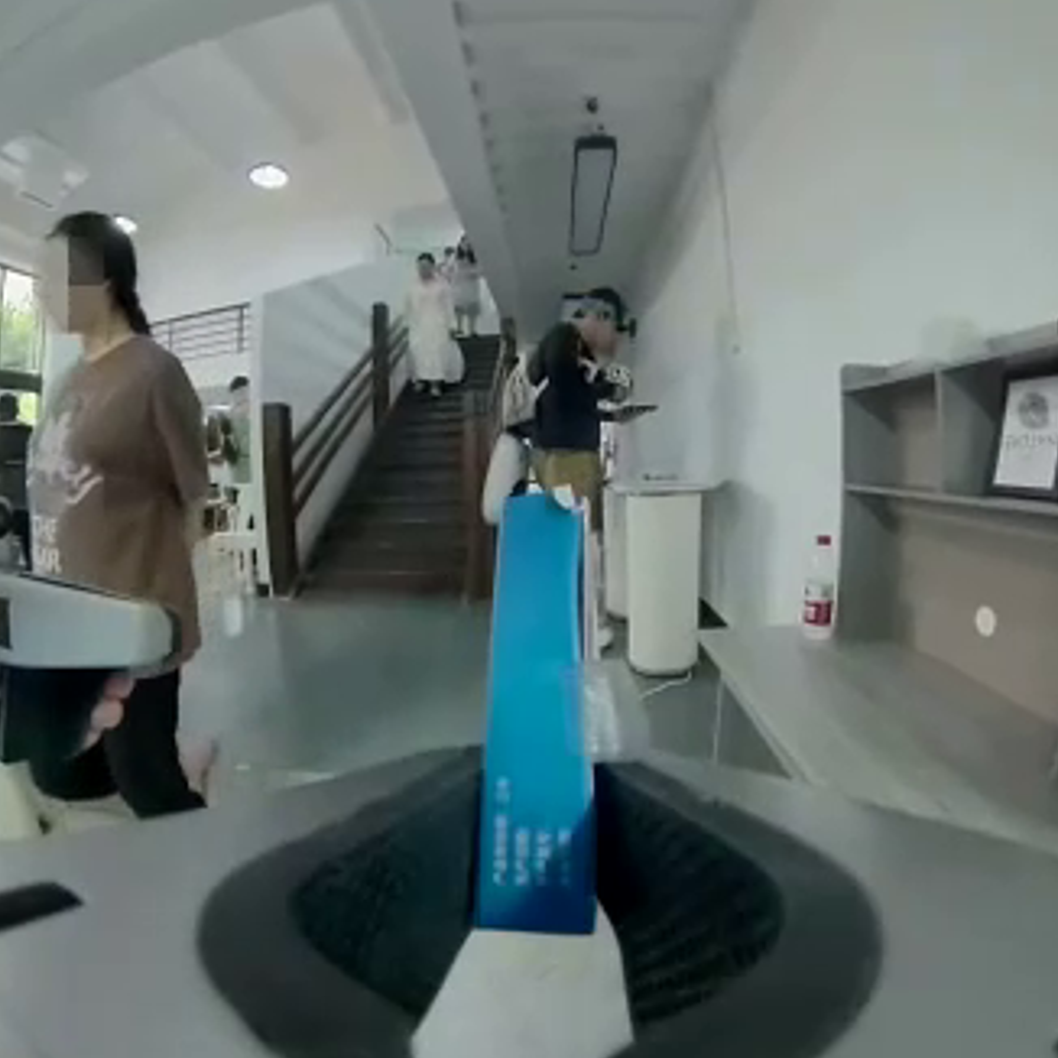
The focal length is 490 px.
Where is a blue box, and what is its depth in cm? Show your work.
Location: (540, 699)
Edges: (487, 708), (584, 714)
Span in the image = √((584 − 487)² + (714 − 708)²) = 97 px
True span ≈ 2.0 cm
Distance from the camera = focal length × true span / span in the image = 490 × 2.0 / 97 = 10.1 cm
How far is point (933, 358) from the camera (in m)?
0.693
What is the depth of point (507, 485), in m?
2.134
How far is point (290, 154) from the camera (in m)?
4.671
